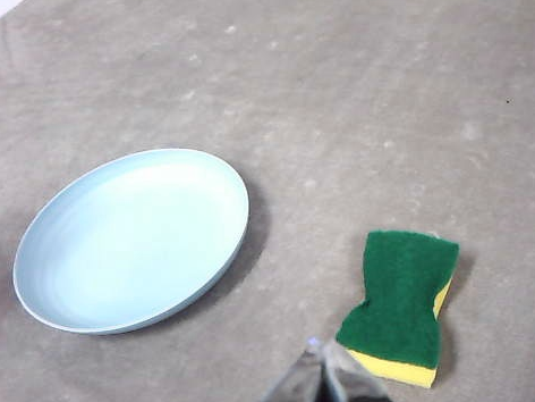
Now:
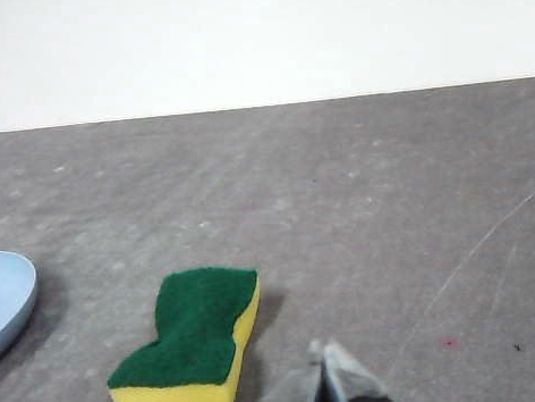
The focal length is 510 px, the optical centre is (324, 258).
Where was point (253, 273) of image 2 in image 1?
[455, 246]
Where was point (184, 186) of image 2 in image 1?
[363, 83]
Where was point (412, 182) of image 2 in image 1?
out of view
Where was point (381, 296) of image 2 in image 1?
out of view
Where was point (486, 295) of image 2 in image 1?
out of view
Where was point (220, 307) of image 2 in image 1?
[427, 281]
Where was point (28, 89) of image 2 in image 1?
out of view
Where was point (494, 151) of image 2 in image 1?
out of view
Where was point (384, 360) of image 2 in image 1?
out of view
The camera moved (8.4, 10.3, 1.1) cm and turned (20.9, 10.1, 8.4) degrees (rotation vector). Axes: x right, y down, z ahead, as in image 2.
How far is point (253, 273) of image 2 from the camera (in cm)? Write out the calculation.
In image 1: (455, 246)
Lens distortion: small
Corrected for the turn = (455, 246) rotated by (-20.9, -10.1, -8.4) degrees = (377, 423)
Disparity in y = 423 − 273 = 150 px
Pixels from centre = 423 − 258 = 165 px
Depth = (focal length × move down − pixels from centre × move ahead) ÷ disparity = (510 × 10.3 − 165 × 1.1) ÷ 150 = (5253 − 181.5) ÷ 150 = 5071.5 ÷ 150 = 33.8 cm
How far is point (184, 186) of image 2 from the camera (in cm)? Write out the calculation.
In image 1: (363, 83)
Lens distortion: small
Corrected for the turn = (363, 83) rotated by (-20.9, -10.1, -8.4) degrees = (261, 278)
Disparity in y = 278 − 186 = 92 px
Pixels from centre = 278 − 258 = 20 px
Depth = (focal length × move down − pixels from centre × move ahead) ÷ disparity = (510 × 10.3 − 20 × 1.1) ÷ 92 = (5253 − 22) ÷ 92 = 5231 ÷ 92 = 56.9 cm
